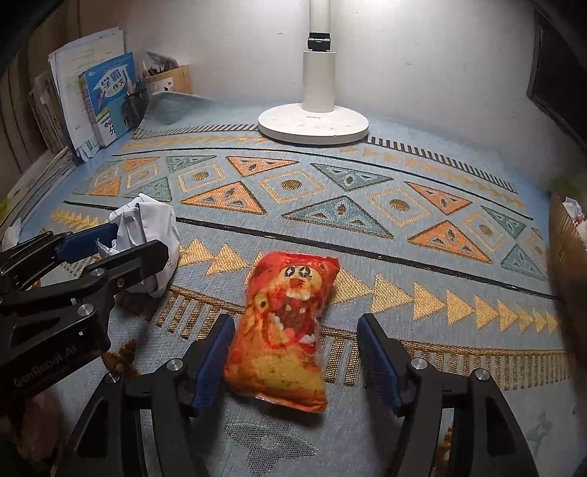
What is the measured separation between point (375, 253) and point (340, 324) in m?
0.059

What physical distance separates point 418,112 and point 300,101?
209 millimetres

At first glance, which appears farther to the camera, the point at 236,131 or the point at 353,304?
the point at 236,131

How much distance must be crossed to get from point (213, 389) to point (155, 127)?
47.3cm

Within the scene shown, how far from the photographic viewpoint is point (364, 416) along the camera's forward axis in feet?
0.274

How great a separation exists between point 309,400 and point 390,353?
0.038 metres

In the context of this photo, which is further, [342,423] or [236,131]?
[236,131]

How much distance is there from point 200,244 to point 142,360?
0.091 meters

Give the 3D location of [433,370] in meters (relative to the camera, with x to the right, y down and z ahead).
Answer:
(0.051, 0.047, 0.062)

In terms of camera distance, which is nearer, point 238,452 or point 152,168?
point 238,452

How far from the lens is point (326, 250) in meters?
0.154

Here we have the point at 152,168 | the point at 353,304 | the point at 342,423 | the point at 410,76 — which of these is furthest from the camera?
the point at 410,76

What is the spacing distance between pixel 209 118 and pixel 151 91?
5.68 inches

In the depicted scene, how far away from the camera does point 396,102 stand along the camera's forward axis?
315 millimetres

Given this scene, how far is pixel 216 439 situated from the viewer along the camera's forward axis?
0.248 feet

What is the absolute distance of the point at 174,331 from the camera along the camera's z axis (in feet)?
0.377

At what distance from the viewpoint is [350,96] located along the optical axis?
335 millimetres

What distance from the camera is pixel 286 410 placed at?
8.8cm

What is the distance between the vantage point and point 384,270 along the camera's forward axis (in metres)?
0.142

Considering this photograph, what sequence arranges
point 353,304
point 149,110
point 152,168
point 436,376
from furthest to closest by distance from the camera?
point 149,110 → point 152,168 → point 353,304 → point 436,376

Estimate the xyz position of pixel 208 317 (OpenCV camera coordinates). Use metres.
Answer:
(-0.050, 0.045, 0.122)

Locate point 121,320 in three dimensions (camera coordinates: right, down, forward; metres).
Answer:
(-0.117, 0.052, 0.117)

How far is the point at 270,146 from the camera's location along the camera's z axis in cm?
26.2
